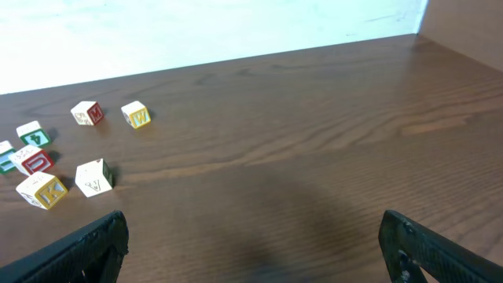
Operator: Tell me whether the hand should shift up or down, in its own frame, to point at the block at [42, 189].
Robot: Down
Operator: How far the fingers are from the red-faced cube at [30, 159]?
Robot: 37.5 centimeters
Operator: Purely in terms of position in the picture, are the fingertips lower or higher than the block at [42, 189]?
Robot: Lower
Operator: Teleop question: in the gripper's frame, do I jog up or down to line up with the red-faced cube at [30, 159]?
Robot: Down
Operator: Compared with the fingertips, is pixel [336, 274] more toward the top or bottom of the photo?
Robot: Bottom
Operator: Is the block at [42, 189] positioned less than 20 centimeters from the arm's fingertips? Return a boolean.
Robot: False
